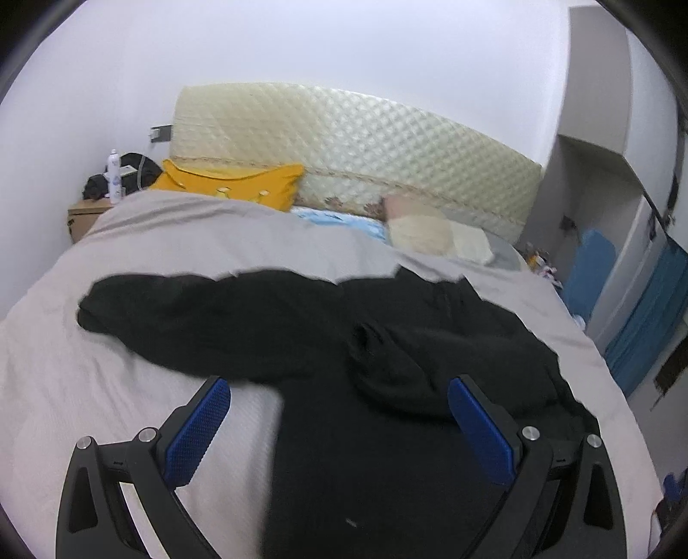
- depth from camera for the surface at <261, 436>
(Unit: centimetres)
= 27.8
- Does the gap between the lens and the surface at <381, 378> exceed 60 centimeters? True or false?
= False
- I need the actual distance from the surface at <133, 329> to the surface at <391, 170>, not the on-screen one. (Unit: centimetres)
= 102.7
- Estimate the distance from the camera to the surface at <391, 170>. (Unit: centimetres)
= 97.7
